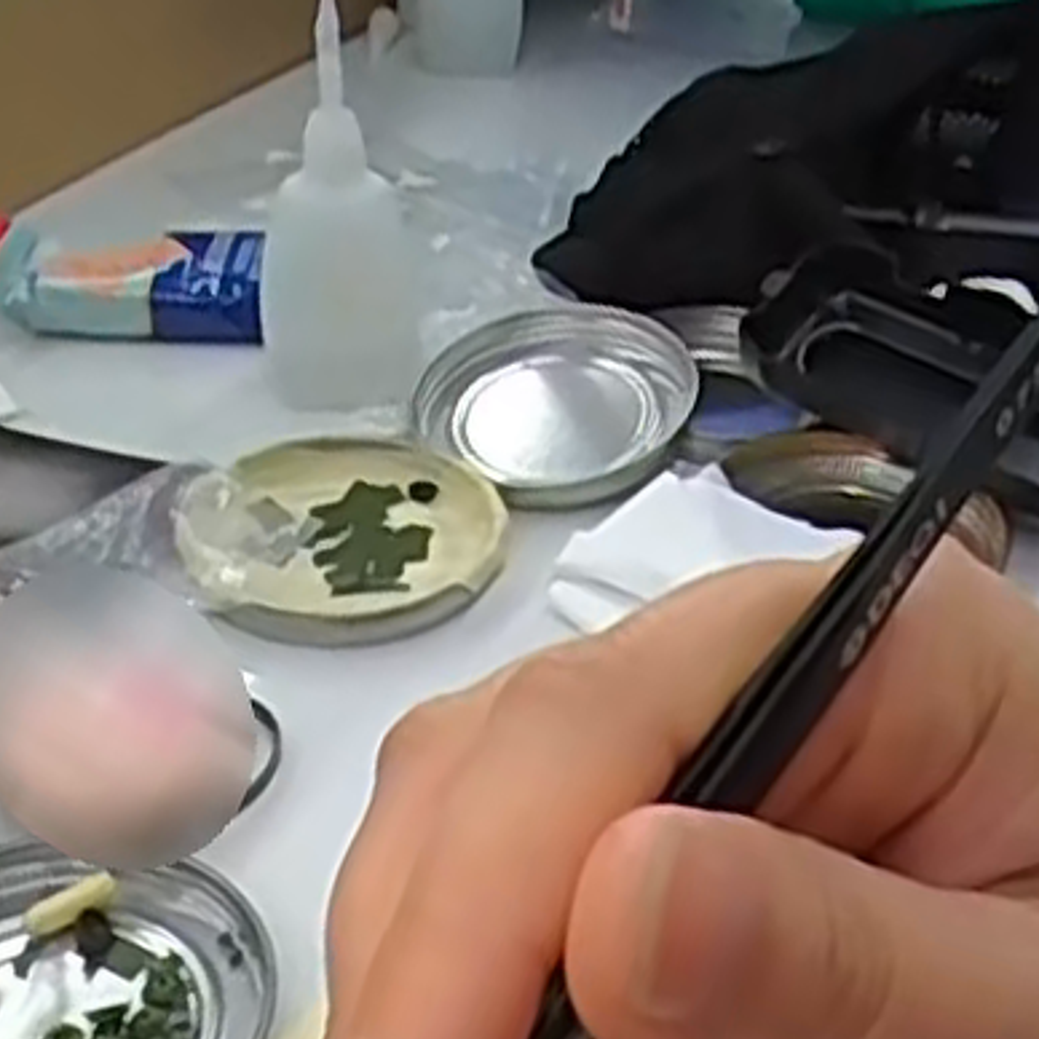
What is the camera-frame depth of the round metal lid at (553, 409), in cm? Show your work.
Opposite edges: (409, 400), (697, 400)
Actual size across the view ≈ 8.1 cm
Size in the image = 697 − 409 = 288 px
Focal length ≈ 1640 px
Depth = focal length × actual size ÷ size in the image = 1640 × 8.1 ÷ 288 = 46.1 cm
